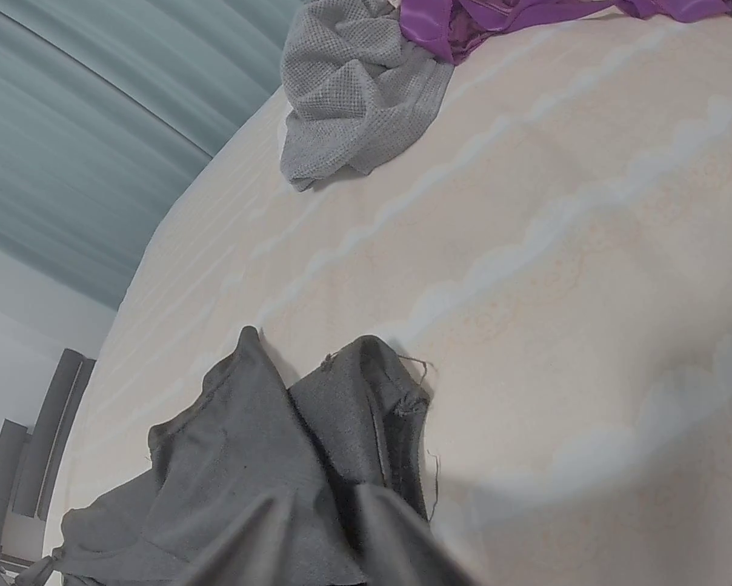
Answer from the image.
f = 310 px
The spot at pixel <417, 389> is at a depth of 0.12 m.
The spot at pixel <113, 301> appears at a camera distance of 2.06 m.
Looking through the camera, the spot at pixel <508, 96> is about 0.18 m away.
Looking through the camera, the spot at pixel <363, 365> is about 0.12 m away.
The spot at pixel <417, 389> and the spot at pixel <422, 220> sit about 0.09 m from each other.
For the spot at pixel <504, 260> versus the spot at pixel <422, 220>, closer to the camera is the spot at pixel <504, 260>.
